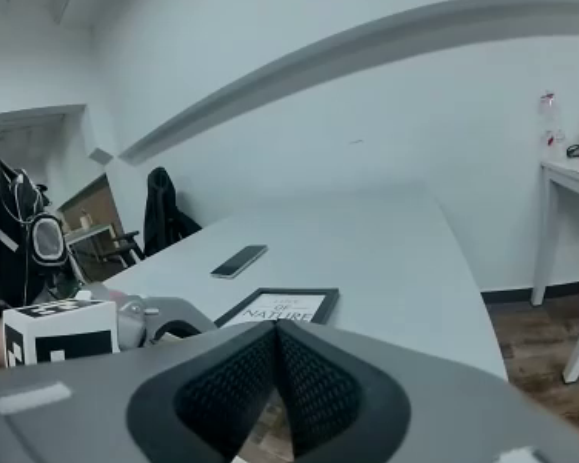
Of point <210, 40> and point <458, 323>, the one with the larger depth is point <210, 40>.
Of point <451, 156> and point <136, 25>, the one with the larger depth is point <136, 25>.
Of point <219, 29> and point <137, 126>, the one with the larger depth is point <137, 126>.
